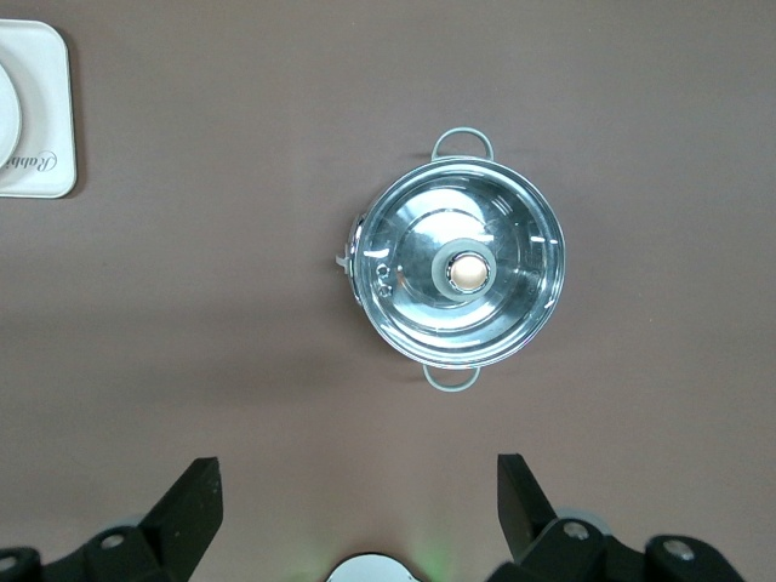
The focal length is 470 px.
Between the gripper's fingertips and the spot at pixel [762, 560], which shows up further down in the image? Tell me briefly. The spot at pixel [762, 560] is further down in the image.
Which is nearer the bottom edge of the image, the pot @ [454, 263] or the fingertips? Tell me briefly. The fingertips are closer to the bottom edge than the pot @ [454, 263].
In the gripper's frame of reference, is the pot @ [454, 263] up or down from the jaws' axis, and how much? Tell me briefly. Relative to where the jaws point in the wrist view, the pot @ [454, 263] is 0.052m up.
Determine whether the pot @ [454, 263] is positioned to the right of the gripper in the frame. yes
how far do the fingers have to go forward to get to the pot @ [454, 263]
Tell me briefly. For the fingertips to be even with the pot @ [454, 263], the arm must advance 0.326m.
